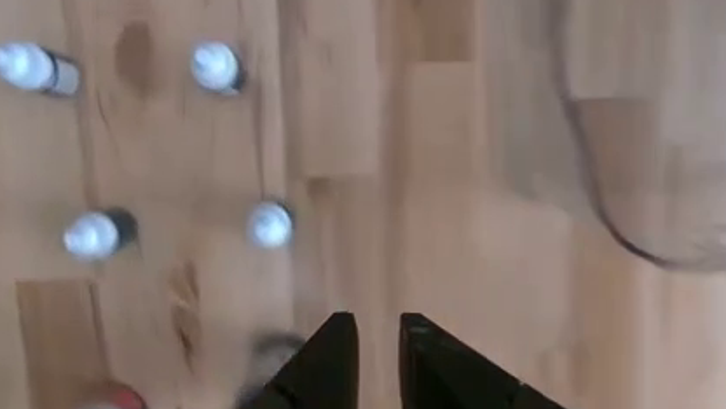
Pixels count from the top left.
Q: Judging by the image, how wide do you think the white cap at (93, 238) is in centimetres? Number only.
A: 1.9
